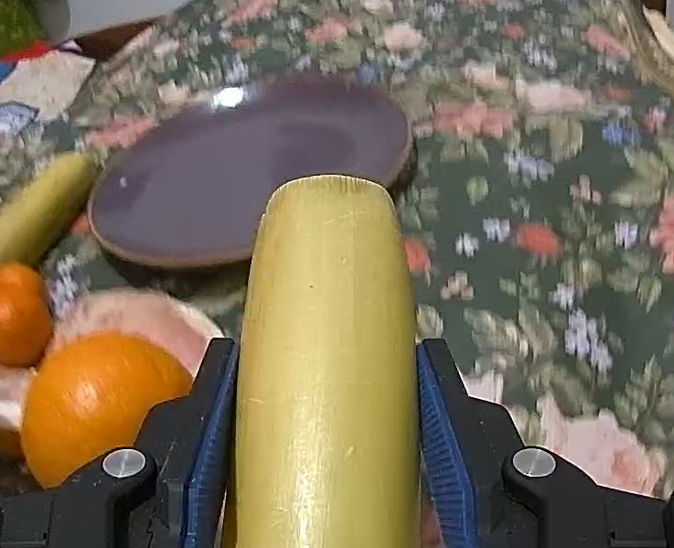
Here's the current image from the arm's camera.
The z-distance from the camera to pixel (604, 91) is 36.6 cm.
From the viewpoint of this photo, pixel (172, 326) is 22.9 cm away.
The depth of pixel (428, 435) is 9.8 cm.
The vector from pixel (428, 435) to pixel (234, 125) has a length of 31.2 cm.
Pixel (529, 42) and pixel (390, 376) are 42.0 cm apart.
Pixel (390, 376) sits 10.3 cm from the camera.
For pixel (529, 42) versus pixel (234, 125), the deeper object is pixel (529, 42).
